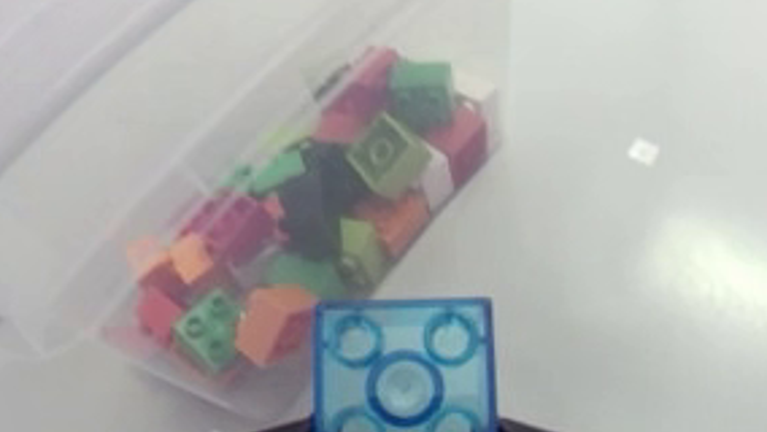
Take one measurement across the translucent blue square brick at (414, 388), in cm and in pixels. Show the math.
True size ≈ 2.9 cm
Edge pixels: (317, 388), (492, 388)
Apparent size = 492 - 317 = 175 px
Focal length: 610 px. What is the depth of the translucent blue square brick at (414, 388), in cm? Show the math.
Distance = focal length × true size / apparent size = 610 × 2.9 / 175 = 10.1 cm
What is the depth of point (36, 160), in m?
0.272
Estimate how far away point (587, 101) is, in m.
0.370
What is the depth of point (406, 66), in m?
0.236
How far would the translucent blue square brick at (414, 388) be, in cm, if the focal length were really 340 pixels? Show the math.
Distance = focal length × true size / apparent size = 340 × 2.9 / 175 = 5.6 cm
